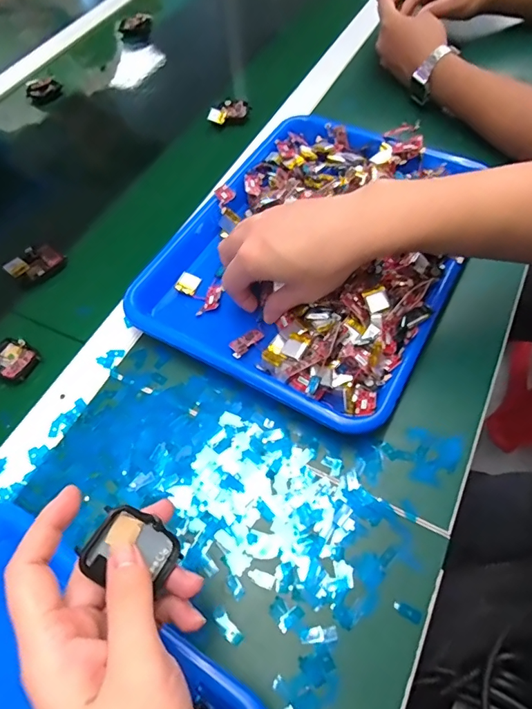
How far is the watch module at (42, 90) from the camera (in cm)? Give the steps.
Endpoints: (25, 91), (62, 91)
Physical size ≈ 5.3 cm
Size in pixels = 62 − 25 = 37 px
Focal length ≈ 450 px
Distance = focal length × physical size ÷ size in pixels = 450 × 5.3 ÷ 37 = 64.5 cm
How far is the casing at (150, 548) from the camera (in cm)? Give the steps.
Endpoints: (94, 532), (171, 574)
Physical size ≈ 4.6 cm
Size in pixels = √((171 − 94)² + (574 − 532)²) = 88 px
Distance = focal length × physical size ÷ size in pixels = 450 × 4.6 ÷ 88 = 23.5 cm
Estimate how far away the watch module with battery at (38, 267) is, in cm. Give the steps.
Endpoints: (14, 279), (56, 250)
Physical size ≈ 5.3 cm
Size in pixels = √((56 − 14)² + (279 − 250)²) = 51 px
Distance = focal length × physical size ÷ size in pixels = 450 × 5.3 ÷ 51 = 46.8 cm
